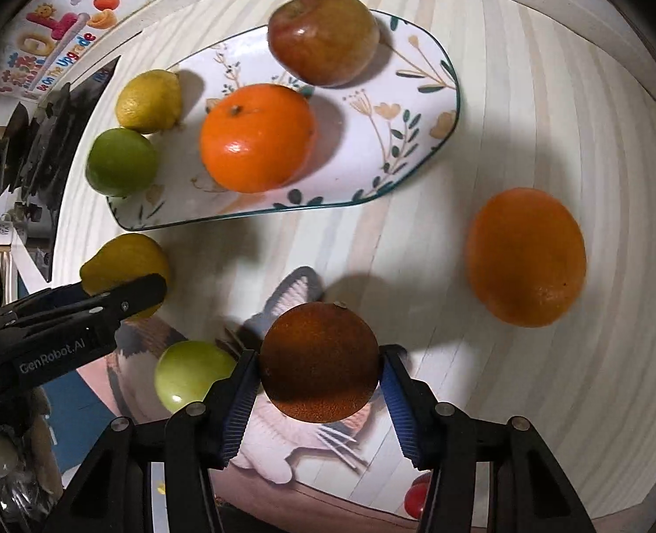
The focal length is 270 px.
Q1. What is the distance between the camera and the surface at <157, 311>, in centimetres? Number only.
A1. 18.5

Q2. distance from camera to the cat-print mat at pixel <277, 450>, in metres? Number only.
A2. 0.156

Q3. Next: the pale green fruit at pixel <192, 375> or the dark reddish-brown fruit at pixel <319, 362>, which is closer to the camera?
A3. dark reddish-brown fruit

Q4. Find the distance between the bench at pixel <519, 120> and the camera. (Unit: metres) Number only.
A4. 0.124

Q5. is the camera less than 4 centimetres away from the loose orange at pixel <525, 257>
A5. nope

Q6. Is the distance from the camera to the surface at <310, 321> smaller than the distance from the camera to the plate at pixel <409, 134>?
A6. yep

